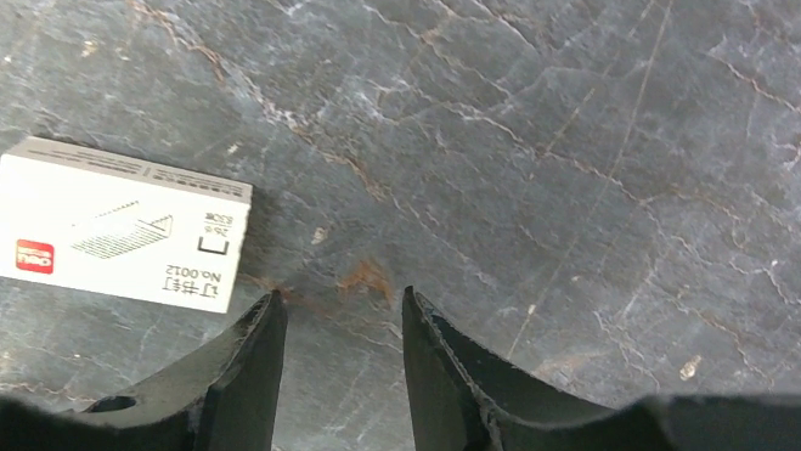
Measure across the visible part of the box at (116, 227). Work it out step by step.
Real size ≈ 3.3 cm
Edges: (104, 294), (130, 158)
Size in pixels = √((130 − 104)² + (294 − 158)²) = 138 px
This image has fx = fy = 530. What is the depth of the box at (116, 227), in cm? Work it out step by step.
Distance from the camera = focal length × real size ÷ size in pixels = 530 × 3.3 ÷ 138 = 12.7 cm
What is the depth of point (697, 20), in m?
0.139
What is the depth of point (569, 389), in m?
0.182
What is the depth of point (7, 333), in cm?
14.5
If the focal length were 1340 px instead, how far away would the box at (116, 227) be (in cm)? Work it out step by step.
Distance from the camera = focal length × real size ÷ size in pixels = 1340 × 3.3 ÷ 138 = 32.0 cm
